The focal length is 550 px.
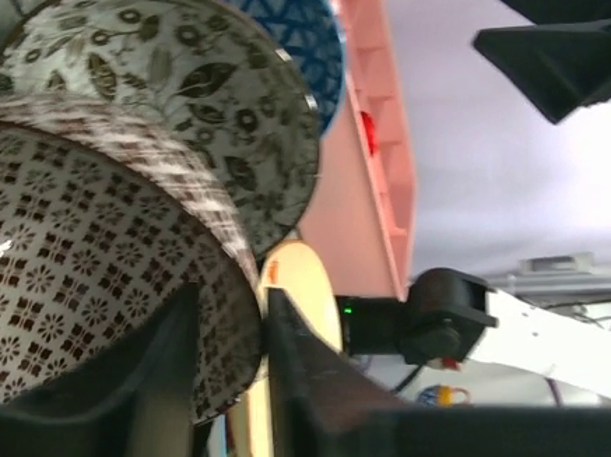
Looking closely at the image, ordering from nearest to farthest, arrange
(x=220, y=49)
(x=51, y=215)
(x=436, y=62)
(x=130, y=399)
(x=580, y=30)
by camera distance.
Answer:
(x=130, y=399), (x=51, y=215), (x=220, y=49), (x=580, y=30), (x=436, y=62)

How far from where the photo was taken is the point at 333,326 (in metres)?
0.482

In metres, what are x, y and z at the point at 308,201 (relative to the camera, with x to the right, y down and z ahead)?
(0.001, -0.010, 0.202)

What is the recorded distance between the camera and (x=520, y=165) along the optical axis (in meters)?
0.779

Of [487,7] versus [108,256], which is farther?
[487,7]

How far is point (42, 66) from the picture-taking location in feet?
0.620

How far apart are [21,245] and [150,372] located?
0.332 feet

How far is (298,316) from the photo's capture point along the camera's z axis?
11.7 centimetres

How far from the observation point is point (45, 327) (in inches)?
6.99

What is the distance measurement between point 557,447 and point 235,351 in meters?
0.124

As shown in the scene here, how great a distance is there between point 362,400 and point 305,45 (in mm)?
189

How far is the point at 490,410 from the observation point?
3.4cm

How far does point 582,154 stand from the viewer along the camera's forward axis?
0.753 metres

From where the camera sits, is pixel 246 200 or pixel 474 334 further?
pixel 474 334

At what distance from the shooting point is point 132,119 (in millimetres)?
126

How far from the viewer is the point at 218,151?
234 mm

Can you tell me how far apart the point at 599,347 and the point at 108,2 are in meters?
0.535

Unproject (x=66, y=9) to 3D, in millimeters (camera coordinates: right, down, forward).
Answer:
(-76, -70, 167)

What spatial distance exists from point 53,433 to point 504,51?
1.254 ft

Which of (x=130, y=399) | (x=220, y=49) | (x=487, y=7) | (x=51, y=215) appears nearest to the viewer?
(x=130, y=399)

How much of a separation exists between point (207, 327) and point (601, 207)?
78.7 cm

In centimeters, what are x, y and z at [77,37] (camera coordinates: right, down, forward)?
(-8.2, -6.9, 19.0)

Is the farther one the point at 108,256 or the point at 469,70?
the point at 469,70
